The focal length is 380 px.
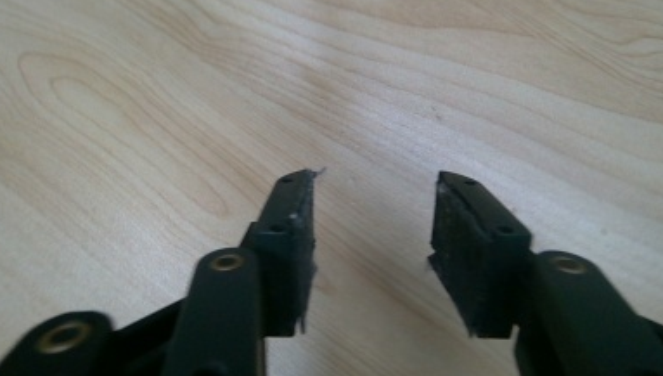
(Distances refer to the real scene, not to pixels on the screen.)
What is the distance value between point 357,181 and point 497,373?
0.084m

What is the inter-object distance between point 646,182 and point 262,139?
149mm

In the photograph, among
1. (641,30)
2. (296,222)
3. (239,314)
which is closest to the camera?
(239,314)

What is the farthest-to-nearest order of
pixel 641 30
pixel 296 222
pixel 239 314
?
pixel 641 30 > pixel 296 222 > pixel 239 314

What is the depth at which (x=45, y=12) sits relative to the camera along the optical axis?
179 millimetres

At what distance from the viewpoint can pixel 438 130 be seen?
14.8 cm

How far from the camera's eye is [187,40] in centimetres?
16.8

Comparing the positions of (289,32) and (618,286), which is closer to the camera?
(618,286)

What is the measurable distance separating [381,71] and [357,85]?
12 mm

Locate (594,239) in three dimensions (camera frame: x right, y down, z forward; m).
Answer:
(0.097, 0.019, 0.134)

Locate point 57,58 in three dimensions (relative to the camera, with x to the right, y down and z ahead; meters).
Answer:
(-0.123, -0.058, 0.172)

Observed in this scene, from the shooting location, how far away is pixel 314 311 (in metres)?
0.137

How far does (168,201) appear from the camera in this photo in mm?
152

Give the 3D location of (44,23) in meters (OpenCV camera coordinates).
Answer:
(-0.133, -0.076, 0.178)

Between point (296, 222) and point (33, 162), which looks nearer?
point (296, 222)

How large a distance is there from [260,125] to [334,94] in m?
0.033

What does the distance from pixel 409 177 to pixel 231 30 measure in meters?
0.102

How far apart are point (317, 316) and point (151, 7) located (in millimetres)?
155

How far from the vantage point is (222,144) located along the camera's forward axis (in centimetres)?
15.5

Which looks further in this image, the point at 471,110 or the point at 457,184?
the point at 471,110

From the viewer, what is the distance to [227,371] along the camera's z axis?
0.159ft

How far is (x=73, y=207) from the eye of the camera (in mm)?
155

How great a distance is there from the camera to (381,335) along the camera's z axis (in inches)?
5.24
